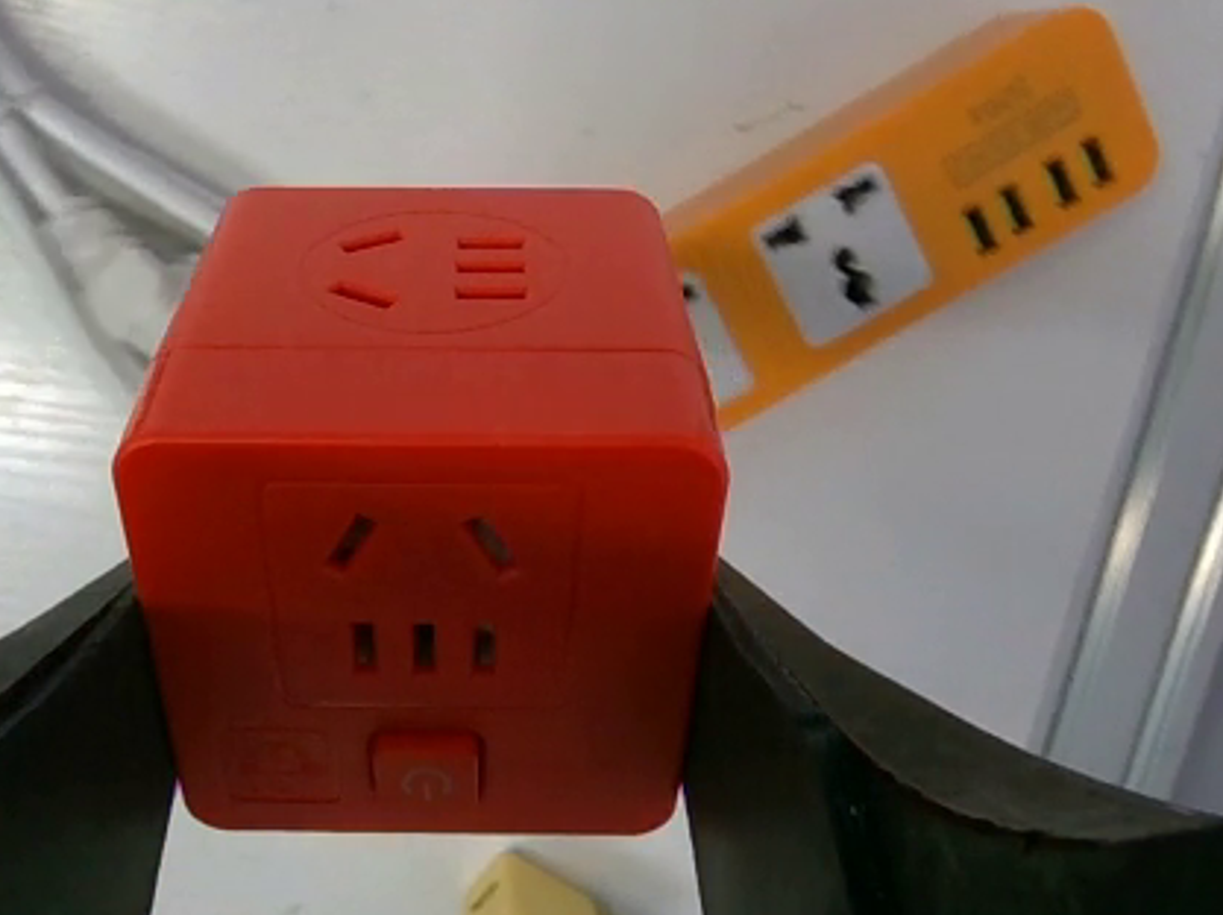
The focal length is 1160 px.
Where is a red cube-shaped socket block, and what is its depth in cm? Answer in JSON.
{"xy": [426, 476], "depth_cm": 10.7}
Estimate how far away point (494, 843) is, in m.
0.349
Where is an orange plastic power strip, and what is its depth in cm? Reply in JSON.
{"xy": [1007, 139], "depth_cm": 26.9}
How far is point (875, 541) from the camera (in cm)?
33.0
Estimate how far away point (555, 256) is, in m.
0.134
